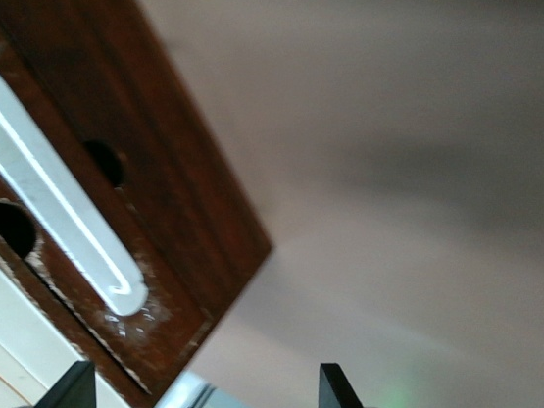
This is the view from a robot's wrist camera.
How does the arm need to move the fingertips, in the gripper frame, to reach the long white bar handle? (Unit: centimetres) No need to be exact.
11 left / 7 up / 9 forward
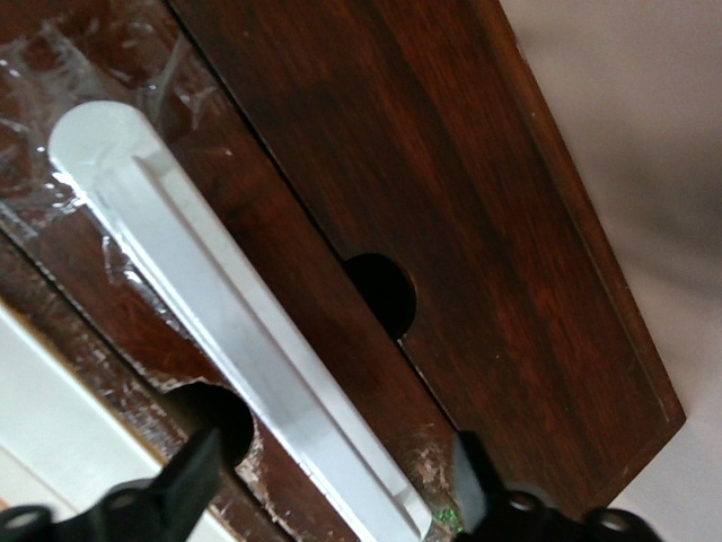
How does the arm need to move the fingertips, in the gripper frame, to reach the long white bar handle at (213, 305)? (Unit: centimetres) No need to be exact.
4 left / 5 up / 2 back
